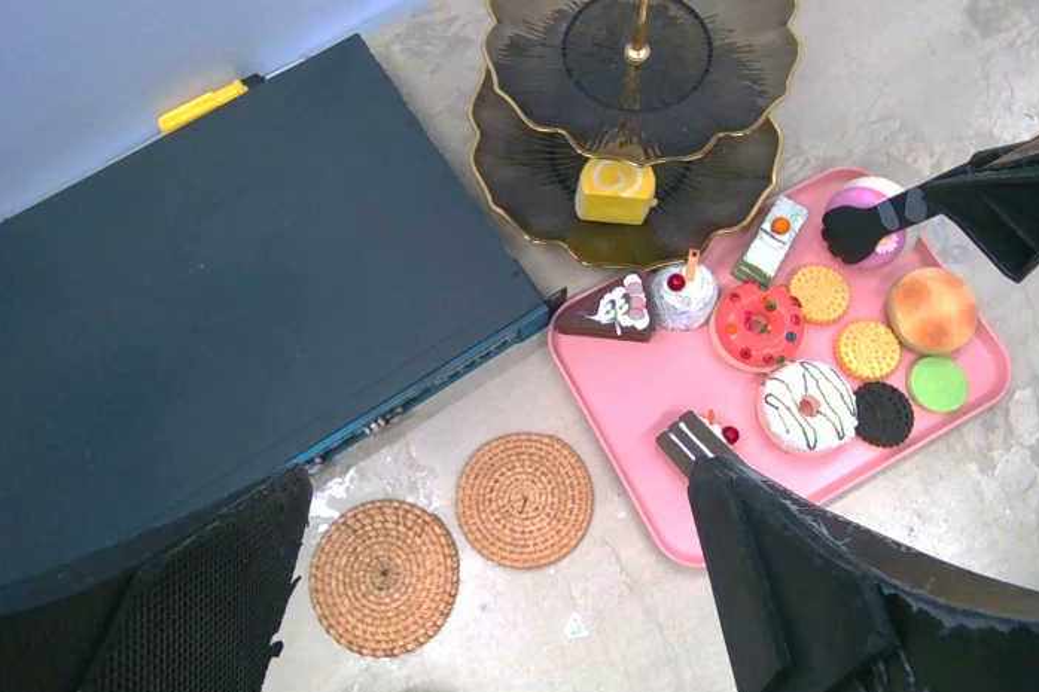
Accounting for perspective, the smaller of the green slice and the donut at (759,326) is the green slice.
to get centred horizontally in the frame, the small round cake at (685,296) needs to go left.
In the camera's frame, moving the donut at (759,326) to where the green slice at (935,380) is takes 13.5 cm right, 4.0 cm down and 0.6 cm forward.
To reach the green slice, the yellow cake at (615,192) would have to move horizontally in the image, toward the right.
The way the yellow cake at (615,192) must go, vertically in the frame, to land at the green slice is down.
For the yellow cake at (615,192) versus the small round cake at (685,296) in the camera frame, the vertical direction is up.
